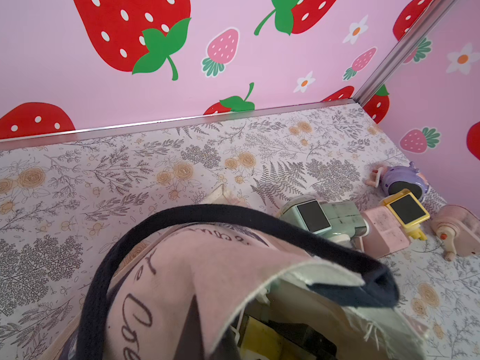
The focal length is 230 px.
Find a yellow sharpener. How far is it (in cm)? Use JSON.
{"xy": [403, 204], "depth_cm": 43.4}
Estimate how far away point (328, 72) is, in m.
0.600
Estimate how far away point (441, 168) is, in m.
0.623
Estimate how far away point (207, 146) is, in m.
0.498
